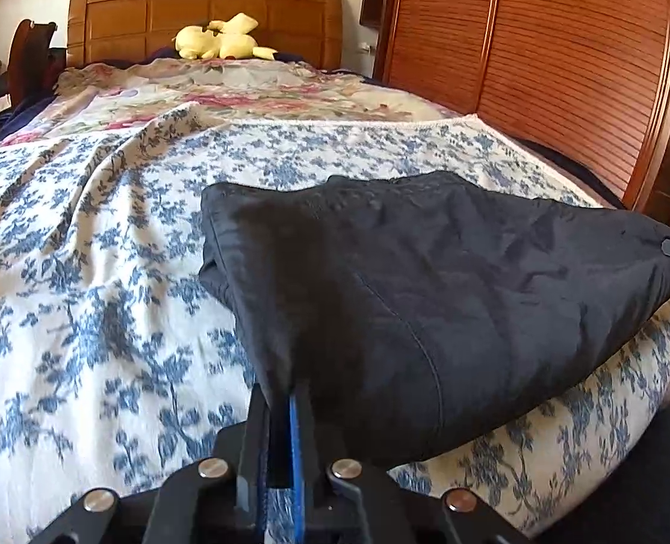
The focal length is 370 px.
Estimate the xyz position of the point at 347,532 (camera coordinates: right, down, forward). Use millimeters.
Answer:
(4, 52, 61)

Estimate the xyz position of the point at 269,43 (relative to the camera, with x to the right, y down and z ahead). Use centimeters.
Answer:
(-30.0, -121.8, 167.0)

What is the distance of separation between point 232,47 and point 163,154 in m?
1.261

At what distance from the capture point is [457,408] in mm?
139

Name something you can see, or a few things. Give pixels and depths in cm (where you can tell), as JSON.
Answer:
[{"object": "blue-flowered blanket", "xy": [56, 309], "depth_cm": 22.4}, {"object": "black garment", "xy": [436, 291]}]

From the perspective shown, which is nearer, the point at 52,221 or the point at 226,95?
the point at 52,221

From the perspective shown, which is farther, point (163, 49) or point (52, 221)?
point (163, 49)

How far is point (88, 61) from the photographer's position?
4.255ft

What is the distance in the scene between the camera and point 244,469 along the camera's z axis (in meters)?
0.074

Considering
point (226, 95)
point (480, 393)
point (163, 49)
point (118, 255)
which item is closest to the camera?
point (480, 393)

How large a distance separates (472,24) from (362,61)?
3.349 feet

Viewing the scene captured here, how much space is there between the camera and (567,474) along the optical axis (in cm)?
19.4

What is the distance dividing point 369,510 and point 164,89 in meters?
1.308

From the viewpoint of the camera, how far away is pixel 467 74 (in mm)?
1218

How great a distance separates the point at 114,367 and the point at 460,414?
18.5cm

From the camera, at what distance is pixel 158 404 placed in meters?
0.169

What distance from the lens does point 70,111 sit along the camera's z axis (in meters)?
0.796

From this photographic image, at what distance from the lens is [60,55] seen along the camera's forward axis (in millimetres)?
1211
